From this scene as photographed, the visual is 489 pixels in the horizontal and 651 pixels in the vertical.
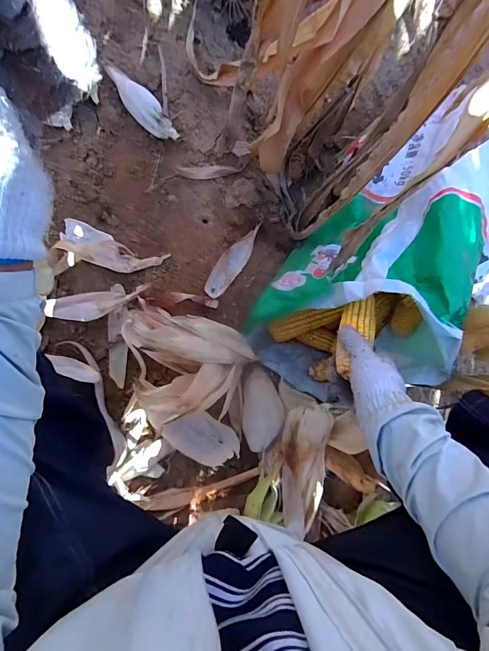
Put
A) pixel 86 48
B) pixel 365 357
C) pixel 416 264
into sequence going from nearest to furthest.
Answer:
pixel 86 48, pixel 365 357, pixel 416 264

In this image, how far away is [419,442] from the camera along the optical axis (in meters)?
0.38

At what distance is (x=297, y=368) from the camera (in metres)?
0.76

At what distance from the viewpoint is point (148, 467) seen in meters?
0.71

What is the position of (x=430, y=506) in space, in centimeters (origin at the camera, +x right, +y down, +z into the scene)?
(17.6, 17.2, 35.0)

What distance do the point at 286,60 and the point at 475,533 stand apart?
0.61 meters

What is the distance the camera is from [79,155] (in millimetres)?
732

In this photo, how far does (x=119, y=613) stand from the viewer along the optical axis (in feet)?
0.79

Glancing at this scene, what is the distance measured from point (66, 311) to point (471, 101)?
2.107 ft

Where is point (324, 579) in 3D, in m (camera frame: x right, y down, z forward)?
(0.055, 0.173, 0.252)

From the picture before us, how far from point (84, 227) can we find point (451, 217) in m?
0.66

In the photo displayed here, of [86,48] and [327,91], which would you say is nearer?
[86,48]

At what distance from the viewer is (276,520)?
2.336 feet

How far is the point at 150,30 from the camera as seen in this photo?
2.711 feet

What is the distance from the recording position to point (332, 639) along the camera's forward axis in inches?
8.20

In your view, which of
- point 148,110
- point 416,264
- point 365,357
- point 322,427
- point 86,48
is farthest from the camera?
point 148,110

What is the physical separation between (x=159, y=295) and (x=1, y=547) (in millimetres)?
527

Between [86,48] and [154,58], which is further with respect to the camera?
[154,58]

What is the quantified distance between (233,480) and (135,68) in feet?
2.95

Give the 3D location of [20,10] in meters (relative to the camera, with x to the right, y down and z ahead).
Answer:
(-0.111, -0.157, 0.184)

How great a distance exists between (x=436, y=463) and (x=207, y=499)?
0.46 metres

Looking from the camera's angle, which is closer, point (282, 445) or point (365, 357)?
point (365, 357)

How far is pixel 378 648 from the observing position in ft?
0.67
